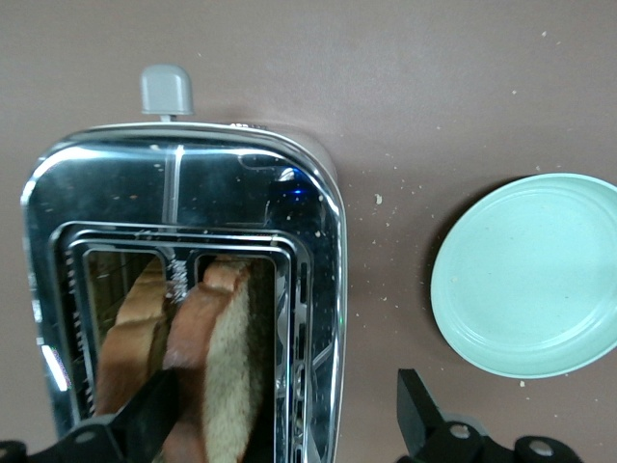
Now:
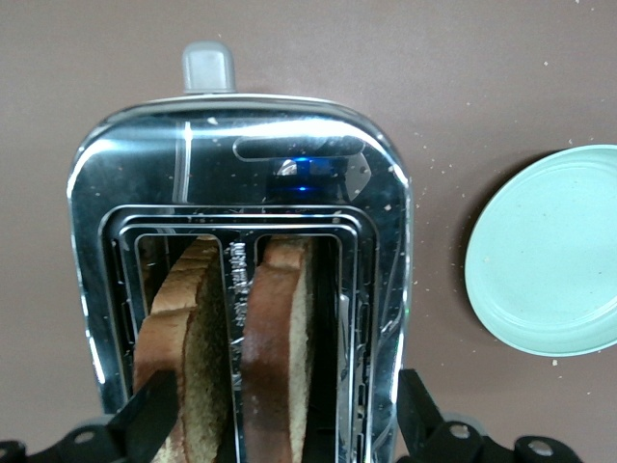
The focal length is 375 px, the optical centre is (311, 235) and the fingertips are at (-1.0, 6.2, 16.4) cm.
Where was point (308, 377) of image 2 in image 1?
[255, 395]
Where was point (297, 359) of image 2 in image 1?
[224, 378]
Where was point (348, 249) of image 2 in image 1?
[282, 271]
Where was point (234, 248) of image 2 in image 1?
[176, 265]
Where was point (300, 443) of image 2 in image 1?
[232, 460]
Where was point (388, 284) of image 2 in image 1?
[319, 305]
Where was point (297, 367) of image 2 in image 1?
[224, 386]
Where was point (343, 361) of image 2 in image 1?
[279, 377]
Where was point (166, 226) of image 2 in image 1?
[114, 242]
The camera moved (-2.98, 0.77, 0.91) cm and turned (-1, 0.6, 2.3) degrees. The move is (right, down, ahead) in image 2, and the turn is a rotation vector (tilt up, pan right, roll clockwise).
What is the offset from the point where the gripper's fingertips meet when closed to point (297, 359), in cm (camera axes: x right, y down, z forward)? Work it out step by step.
Match in image 1: (224, 378)
Lens distortion: small
Corrected for the turn = (224, 378) rotated by (1, -0.6, -2.3) degrees = (226, 374)
Disparity in x = 226 - 297 = -71 px
Pixels from centre = 226 - 311 = -85 px
Depth = (focal length · move right - pixels from centre · move ahead) / disparity = (375 · (-2.98) - (-85) · 0.91) / (-71) = (-1117.5 - (-77.35)) / (-71) = -1040.15 / (-71) = 14.7 cm
Right of the camera = (x - centre x) · depth / focal length = (297 - 311) · 14.7 / 375 = -0.5 cm
Down from the camera = (y - centre y) · depth / focal length = (359 - 235) · 14.7 / 375 = 4.9 cm
Offset = (right, down, depth) - fingertips = (-0.5, 4.9, 14.7) - (-1.0, 6.2, 16.4) = (0.5, -1.3, -1.7) cm
Would closing now pinch that exact spot? maybe
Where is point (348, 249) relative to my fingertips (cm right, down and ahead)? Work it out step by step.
Match in image 1: (282, 271)
Lens distortion: small
Corrected for the turn = (282, 271) rotated by (1, -0.6, -2.3) degrees = (279, 266)
Disparity in x = 279 - 348 = -69 px
Pixels from centre = 279 - 311 = -32 px
Depth = (focal length · move right - pixels from centre · move ahead) / disparity = (375 · (-2.98) - (-32) · 0.91) / (-69) = (-1117.5 - (-29.12)) / (-69) = -1088.38 / (-69) = 15.8 cm
Right of the camera = (x - centre x) · depth / focal length = (348 - 311) · 15.8 / 375 = 1.6 cm
Down from the camera = (y - centre y) · depth / focal length = (249 - 235) · 15.8 / 375 = 0.6 cm
Offset = (right, down, depth) - fingertips = (1.6, 0.6, 15.8) - (-1.0, 6.2, 16.4) = (2.6, -5.6, -0.6) cm
Would closing now pinch that exact spot? no
